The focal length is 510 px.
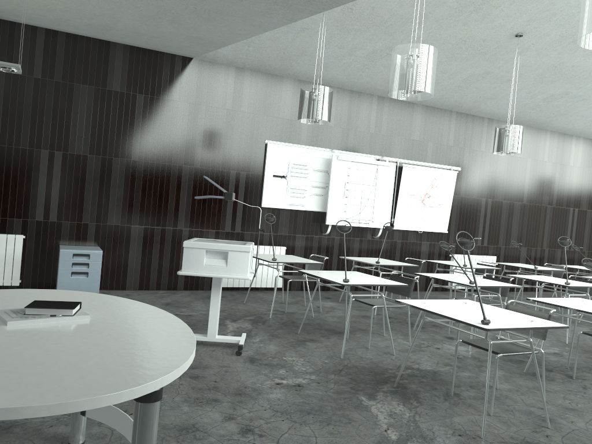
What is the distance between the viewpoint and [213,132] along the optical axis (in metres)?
7.30

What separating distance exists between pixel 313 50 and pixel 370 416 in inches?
209

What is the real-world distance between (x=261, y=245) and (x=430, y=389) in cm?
417

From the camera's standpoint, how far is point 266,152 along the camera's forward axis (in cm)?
761

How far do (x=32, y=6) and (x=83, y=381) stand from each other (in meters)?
4.91

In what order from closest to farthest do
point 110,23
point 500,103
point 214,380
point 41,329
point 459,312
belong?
point 41,329 → point 459,312 → point 214,380 → point 110,23 → point 500,103

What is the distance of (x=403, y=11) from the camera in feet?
21.0

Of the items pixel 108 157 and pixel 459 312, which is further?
pixel 108 157

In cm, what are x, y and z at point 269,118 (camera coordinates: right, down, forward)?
(-40, -155, 765)

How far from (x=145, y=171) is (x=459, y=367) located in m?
4.66

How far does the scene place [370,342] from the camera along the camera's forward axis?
5098mm

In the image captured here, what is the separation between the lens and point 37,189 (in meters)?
6.36

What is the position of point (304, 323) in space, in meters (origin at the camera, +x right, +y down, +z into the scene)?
(0.09, 1.14, 5.74)

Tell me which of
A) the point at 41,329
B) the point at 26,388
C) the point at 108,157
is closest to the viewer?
the point at 26,388

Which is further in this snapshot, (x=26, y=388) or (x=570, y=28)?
(x=570, y=28)

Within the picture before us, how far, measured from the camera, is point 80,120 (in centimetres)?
655

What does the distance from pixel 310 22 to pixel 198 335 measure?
4194 mm

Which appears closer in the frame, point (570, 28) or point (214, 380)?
point (214, 380)

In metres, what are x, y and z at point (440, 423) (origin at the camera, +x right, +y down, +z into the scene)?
(0.90, 1.26, 3.20)

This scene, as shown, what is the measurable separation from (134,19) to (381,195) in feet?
15.4

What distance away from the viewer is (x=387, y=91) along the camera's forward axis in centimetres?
836

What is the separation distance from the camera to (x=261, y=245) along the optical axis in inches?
300

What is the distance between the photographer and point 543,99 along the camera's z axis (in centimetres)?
887
